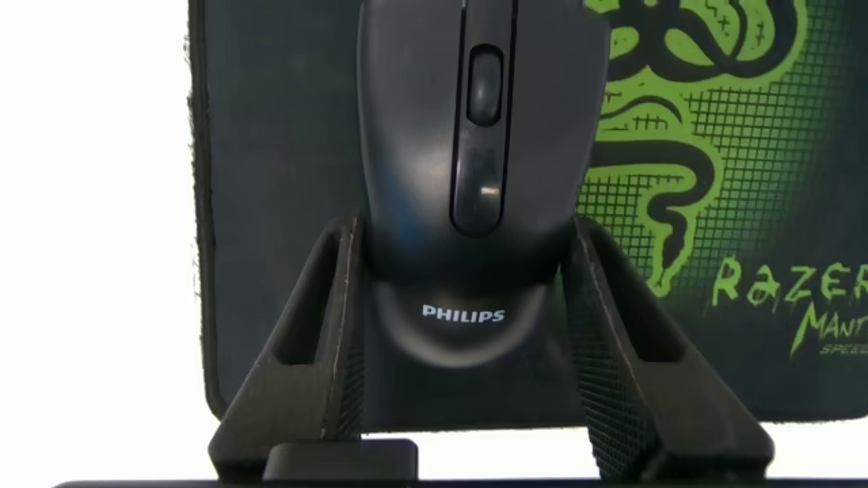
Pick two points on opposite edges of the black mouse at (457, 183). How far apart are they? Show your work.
Real span ≈ 4.9 cm
Opposite edges: (366, 183), (579, 183)
Apparent span = 579 − 366 = 213 px
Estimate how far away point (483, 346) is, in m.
0.11
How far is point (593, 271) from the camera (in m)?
0.10
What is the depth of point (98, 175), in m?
0.13
